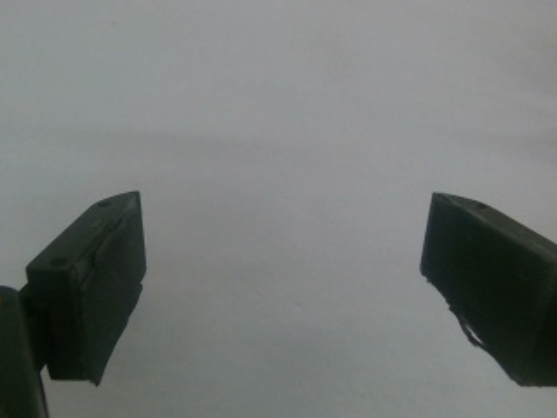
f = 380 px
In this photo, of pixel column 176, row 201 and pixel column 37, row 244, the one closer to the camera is pixel column 37, row 244.
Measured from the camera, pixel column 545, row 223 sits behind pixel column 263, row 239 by 4.4 centimetres.
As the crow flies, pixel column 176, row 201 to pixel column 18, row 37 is 11.7 centimetres.
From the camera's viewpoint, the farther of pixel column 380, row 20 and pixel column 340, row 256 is pixel column 380, row 20.
